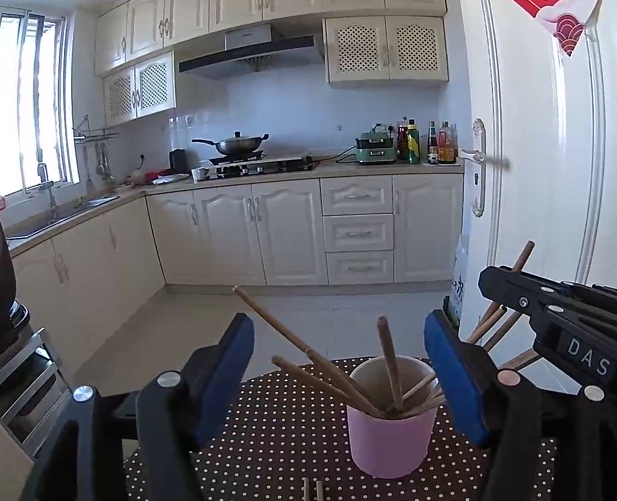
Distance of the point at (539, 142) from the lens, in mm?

430 mm

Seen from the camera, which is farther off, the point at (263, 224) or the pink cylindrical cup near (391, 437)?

The point at (263, 224)

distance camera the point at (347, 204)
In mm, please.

1713 mm

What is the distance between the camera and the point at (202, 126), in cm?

216.1 cm

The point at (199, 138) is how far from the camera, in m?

2.194 m

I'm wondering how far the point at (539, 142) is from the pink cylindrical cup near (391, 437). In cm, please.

53.1 cm

